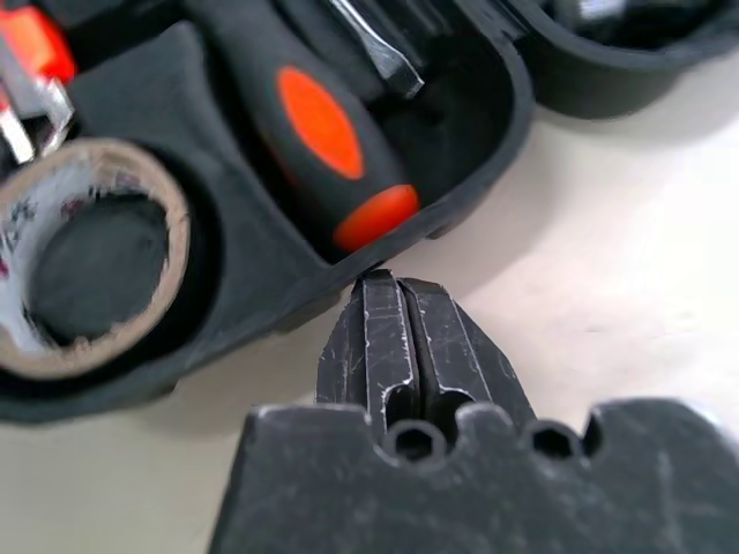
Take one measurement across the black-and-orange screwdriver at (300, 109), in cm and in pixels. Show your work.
Actual span ≈ 2.4 cm
Opposite edges: (260, 134), (343, 84)
Span in pixels = √((343 − 260)² + (134 − 84)²) = 97 px
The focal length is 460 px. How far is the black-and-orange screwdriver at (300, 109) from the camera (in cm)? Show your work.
Depth = focal length × actual span ÷ span in pixels = 460 × 2.4 ÷ 97 = 11.4 cm
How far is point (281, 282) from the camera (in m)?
0.10
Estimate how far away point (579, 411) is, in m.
0.11
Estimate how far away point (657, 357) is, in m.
0.11
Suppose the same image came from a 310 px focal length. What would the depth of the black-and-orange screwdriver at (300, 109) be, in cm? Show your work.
Depth = focal length × actual span ÷ span in pixels = 310 × 2.4 ÷ 97 = 7.7 cm
